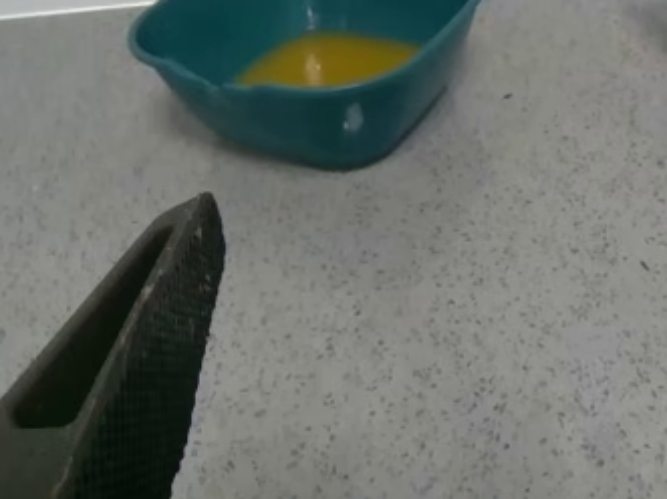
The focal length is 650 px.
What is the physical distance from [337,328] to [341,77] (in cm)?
24.8

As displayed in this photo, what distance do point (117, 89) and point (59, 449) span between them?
1.733 ft

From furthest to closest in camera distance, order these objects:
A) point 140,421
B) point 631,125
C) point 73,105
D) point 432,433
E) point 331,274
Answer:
1. point 73,105
2. point 631,125
3. point 331,274
4. point 432,433
5. point 140,421

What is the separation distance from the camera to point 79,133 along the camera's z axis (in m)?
0.52

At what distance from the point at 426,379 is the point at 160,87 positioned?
360 millimetres

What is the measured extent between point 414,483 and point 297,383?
3.08 inches

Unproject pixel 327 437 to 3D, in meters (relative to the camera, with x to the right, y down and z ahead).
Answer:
(-0.002, 0.086, 0.301)

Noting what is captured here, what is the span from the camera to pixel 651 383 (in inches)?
11.32

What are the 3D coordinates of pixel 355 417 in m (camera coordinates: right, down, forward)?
(0.011, 0.078, 0.306)

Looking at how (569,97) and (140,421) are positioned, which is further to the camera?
(569,97)

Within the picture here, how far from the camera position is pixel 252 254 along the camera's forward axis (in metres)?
0.39

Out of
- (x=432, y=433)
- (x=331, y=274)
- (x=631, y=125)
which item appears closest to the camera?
(x=432, y=433)

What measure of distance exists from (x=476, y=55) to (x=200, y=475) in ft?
1.23

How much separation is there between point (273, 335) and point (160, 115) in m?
0.25

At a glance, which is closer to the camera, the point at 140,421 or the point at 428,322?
the point at 140,421

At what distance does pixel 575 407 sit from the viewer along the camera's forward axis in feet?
0.94

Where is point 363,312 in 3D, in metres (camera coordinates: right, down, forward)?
(0.017, 0.034, 0.348)

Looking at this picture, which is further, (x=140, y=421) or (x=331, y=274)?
(x=331, y=274)

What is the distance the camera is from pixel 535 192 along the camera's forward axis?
390 millimetres

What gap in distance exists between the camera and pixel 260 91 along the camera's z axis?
0.37 m

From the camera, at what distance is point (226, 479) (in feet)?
0.97

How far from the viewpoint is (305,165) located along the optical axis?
447 millimetres

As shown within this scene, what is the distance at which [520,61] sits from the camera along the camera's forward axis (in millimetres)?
496
